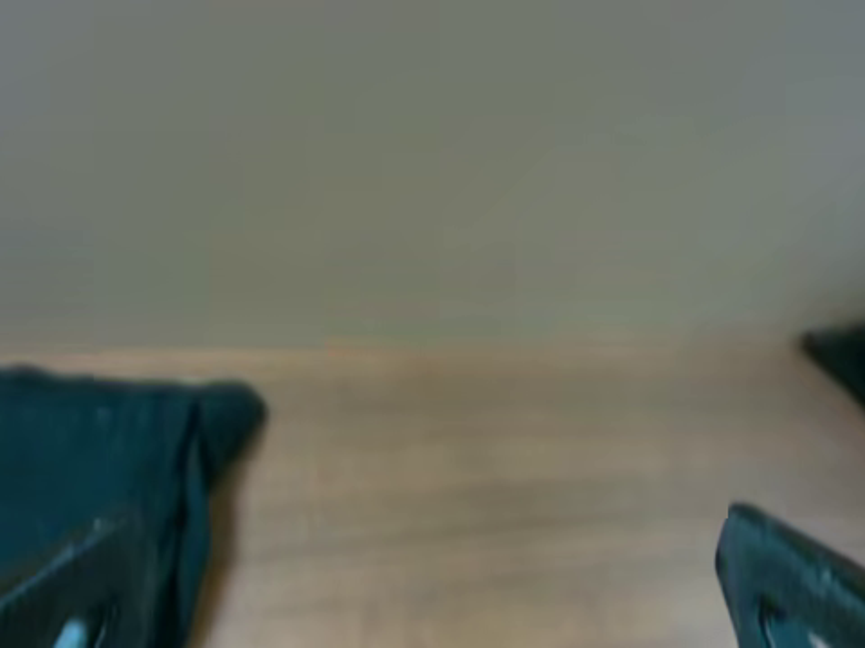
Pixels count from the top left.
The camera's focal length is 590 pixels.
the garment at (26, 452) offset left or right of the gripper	30 centimeters to the left
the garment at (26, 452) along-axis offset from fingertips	26 centimeters
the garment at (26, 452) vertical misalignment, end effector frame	20 centimeters down
